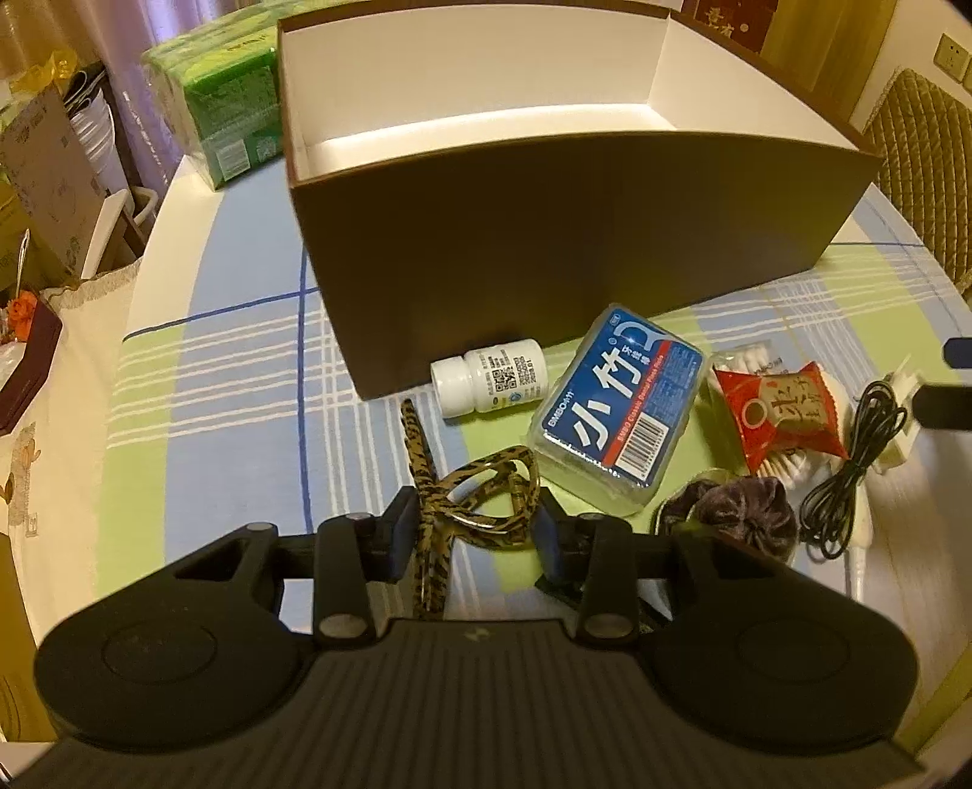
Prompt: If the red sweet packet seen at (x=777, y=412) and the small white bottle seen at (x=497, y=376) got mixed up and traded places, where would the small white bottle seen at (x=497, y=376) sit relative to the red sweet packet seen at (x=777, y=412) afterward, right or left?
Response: Right

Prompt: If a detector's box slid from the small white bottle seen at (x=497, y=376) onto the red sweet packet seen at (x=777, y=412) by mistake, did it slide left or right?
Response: Right

